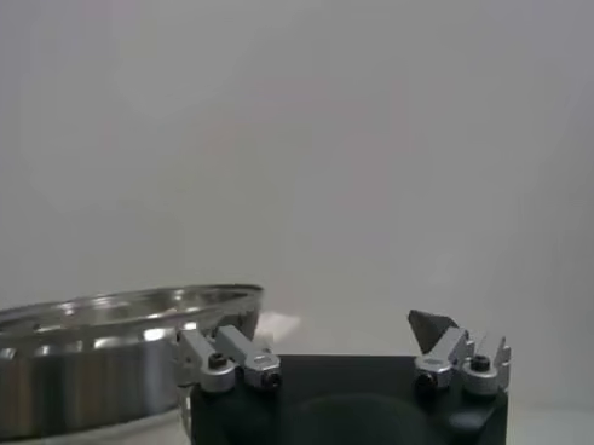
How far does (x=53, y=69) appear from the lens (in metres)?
0.607

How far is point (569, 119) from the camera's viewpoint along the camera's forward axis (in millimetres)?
510

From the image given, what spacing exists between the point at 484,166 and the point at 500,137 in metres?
0.044

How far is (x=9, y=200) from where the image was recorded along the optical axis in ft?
2.124

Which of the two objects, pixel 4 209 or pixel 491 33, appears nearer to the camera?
pixel 491 33

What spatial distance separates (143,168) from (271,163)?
7.66 inches

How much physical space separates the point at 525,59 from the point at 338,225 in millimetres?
332

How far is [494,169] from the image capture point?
0.548 meters

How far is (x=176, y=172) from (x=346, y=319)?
1.110ft

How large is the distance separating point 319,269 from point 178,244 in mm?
218

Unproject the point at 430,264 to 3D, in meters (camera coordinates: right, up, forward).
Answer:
(0.195, -0.061, 0.576)

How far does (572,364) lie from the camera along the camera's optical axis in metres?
0.523

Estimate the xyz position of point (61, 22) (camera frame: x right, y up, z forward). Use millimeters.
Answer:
(-339, 288, 594)

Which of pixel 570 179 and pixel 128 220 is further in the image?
pixel 128 220

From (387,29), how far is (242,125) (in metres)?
0.238

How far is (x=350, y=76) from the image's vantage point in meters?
0.552

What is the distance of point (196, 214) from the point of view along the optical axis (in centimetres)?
61.0

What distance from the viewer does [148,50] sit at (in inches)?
23.00

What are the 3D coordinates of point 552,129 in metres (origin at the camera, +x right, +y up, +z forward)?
(0.341, 0.124, 0.518)

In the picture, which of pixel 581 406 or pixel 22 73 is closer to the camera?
pixel 581 406

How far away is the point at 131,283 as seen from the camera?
0.636 m
